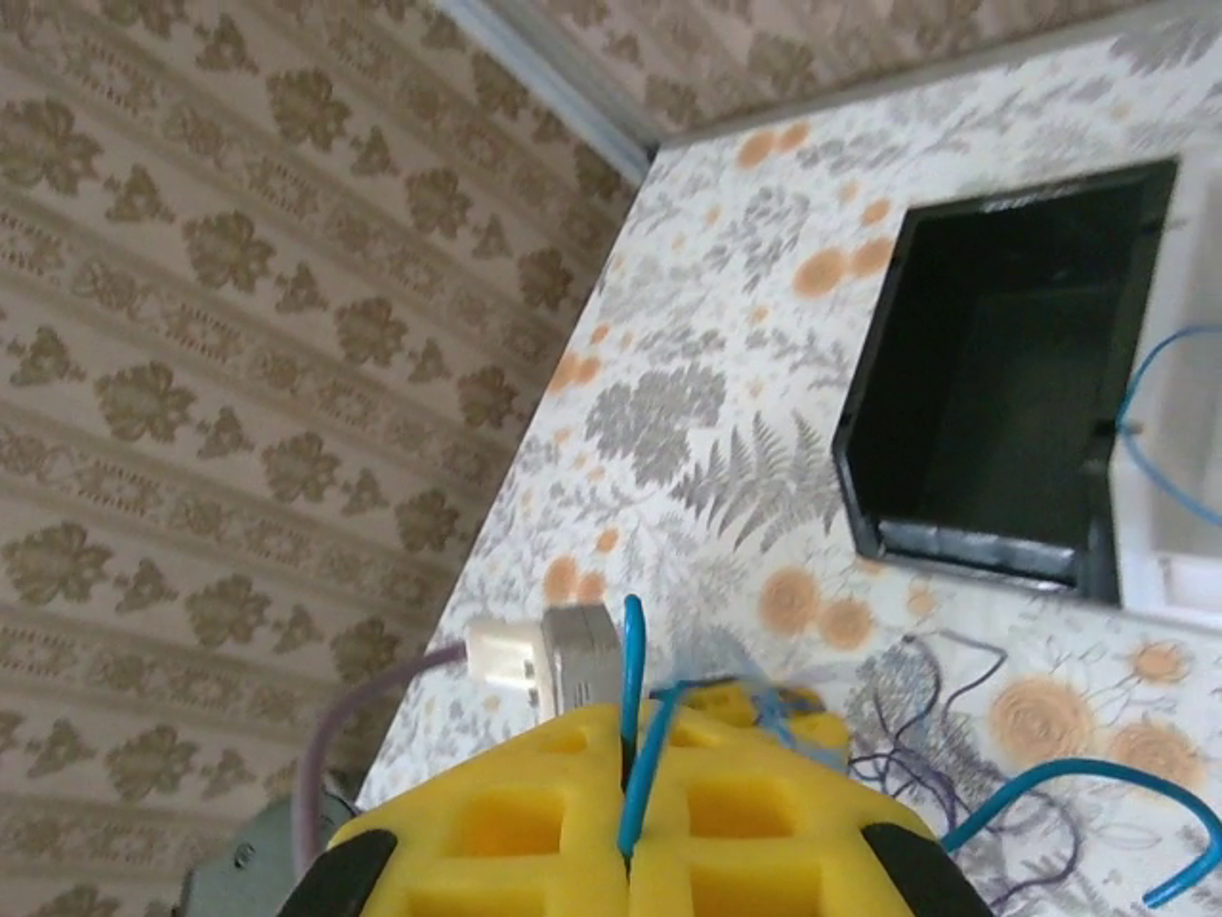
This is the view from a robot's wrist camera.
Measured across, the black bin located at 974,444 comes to 12 cm.
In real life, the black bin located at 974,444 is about 18 cm long.
